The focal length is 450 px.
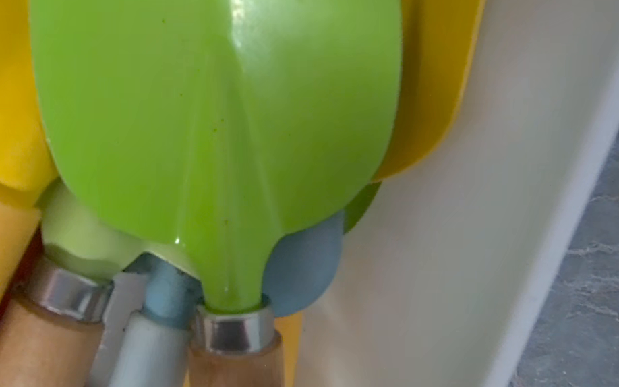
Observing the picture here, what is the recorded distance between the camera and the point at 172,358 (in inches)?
4.14

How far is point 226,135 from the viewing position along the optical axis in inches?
3.22

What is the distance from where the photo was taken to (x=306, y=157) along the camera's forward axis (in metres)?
0.090

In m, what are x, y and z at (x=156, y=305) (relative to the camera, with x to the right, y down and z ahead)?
(-0.038, 0.026, 0.106)

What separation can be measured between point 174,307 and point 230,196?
37 millimetres

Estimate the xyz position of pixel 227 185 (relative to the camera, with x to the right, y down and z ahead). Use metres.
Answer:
(-0.016, -0.001, 0.084)

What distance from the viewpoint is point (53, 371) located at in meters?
0.088

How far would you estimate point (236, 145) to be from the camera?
83 mm

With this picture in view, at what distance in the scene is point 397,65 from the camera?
3.72 inches

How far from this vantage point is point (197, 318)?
90 millimetres

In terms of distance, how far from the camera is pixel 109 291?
9.7 centimetres

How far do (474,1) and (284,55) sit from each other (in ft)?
0.136

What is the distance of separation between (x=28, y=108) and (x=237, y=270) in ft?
0.166

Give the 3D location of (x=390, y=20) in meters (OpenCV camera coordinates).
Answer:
(0.014, -0.031, 0.091)

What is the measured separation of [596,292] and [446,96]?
129mm

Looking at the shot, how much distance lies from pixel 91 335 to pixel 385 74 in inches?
3.19

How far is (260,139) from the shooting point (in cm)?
8.5

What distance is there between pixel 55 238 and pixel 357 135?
6.7 cm
